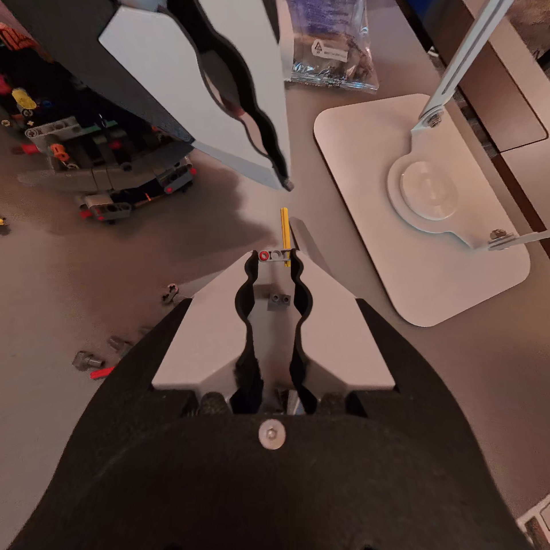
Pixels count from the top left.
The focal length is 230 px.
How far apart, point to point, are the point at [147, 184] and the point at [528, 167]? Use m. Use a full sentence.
The 3D distance between the point at [147, 184] and the point at [528, 167] comes to 0.406 m.
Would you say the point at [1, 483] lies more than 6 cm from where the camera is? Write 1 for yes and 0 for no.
1
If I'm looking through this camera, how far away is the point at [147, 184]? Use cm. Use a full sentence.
Looking through the camera, the point at [147, 184] is about 17.6 cm away.
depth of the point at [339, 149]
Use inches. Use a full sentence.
Relative to the camera, the point at [339, 149] sits at a depth of 8.7 in.
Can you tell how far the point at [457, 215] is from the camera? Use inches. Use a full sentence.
The point at [457, 215] has a depth from the camera of 8.8 in.
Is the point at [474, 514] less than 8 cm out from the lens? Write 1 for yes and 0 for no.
1
